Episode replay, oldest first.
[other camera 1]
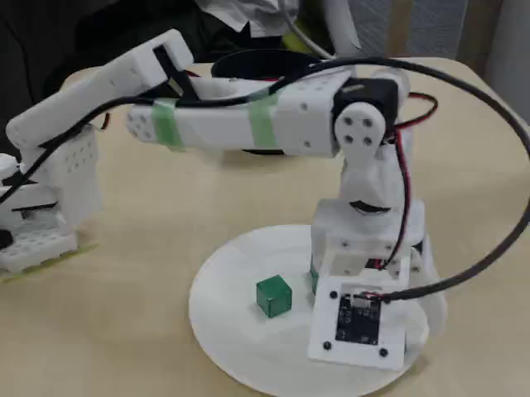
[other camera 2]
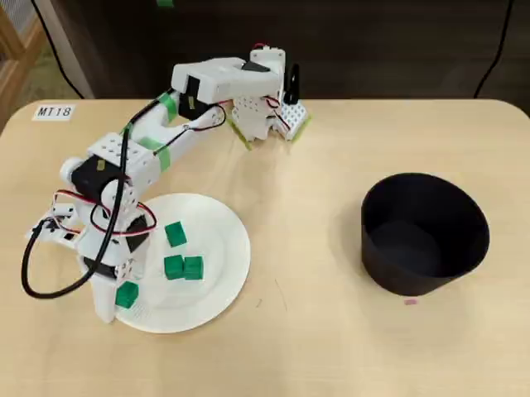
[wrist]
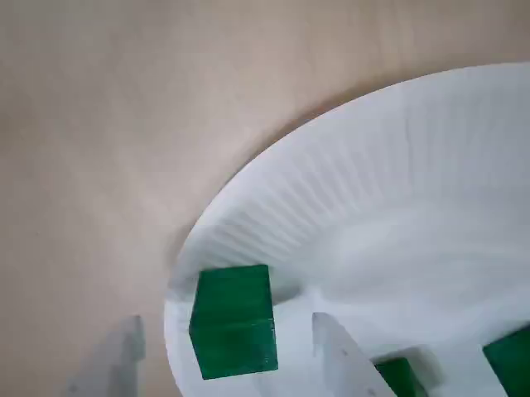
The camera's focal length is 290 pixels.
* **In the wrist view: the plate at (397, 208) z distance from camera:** 7.6 centimeters.
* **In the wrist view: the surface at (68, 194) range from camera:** 9.3 centimeters.
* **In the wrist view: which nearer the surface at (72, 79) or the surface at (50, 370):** The surface at (72, 79).
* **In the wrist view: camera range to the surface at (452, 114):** 6.2 centimeters.
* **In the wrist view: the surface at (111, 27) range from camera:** 7.2 centimeters.
